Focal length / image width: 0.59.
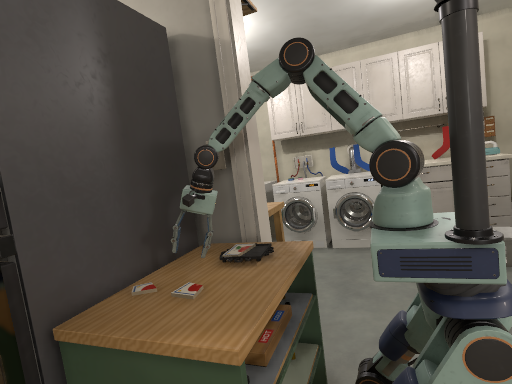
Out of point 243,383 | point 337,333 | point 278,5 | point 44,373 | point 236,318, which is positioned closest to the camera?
point 243,383

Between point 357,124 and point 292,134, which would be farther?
point 292,134

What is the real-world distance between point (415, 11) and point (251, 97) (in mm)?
3192

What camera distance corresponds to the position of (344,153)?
4101mm

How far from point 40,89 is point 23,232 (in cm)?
32.7

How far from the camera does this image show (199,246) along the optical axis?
121.9cm

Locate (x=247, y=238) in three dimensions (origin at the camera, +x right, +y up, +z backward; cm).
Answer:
(-3.3, -18.1, -119.7)

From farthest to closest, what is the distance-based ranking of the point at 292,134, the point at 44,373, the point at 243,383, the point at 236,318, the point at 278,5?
the point at 292,134, the point at 278,5, the point at 44,373, the point at 236,318, the point at 243,383

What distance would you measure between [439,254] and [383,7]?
122.05 inches

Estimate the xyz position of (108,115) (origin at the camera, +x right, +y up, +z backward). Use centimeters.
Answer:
(-42.4, 22.0, -88.3)

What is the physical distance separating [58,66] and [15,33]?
101 mm

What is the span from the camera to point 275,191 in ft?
12.715

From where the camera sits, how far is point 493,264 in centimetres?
53.8

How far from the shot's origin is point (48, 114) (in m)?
0.720

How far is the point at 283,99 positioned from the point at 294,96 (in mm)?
148

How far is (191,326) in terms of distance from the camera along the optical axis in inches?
23.54

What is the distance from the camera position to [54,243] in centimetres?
70.7

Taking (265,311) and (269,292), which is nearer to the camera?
(265,311)

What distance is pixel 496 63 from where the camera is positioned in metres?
3.392

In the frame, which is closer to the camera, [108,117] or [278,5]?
[108,117]

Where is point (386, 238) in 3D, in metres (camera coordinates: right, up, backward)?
(0.269, -0.096, -0.633)

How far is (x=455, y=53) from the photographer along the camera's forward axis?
52.5 centimetres

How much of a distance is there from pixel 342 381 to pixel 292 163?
3137 mm
